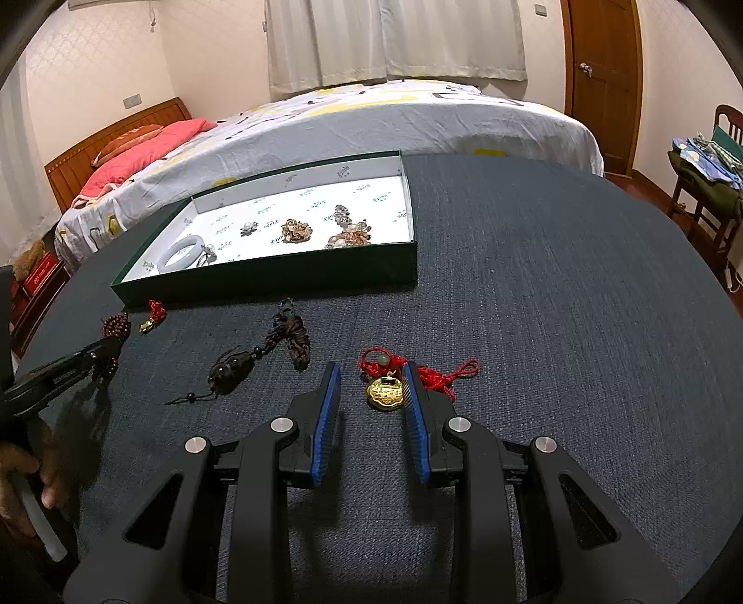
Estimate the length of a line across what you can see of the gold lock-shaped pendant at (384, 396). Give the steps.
Actual span: about 1.7 cm
Edge pixels: (383, 377), (385, 411)
Apparent span = sqrt((385 - 383)^2 + (411 - 377)^2) = 34 px
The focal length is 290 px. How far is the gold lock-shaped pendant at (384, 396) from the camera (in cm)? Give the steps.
Depth = focal length * actual span / apparent span = 290 * 1.7 / 34 = 14.5 cm
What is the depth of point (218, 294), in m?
0.219
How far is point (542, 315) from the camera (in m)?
0.166
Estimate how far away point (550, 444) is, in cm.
6.3
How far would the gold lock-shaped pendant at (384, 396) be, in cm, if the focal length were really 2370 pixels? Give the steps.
Depth = focal length * actual span / apparent span = 2370 * 1.7 / 34 = 118.5 cm
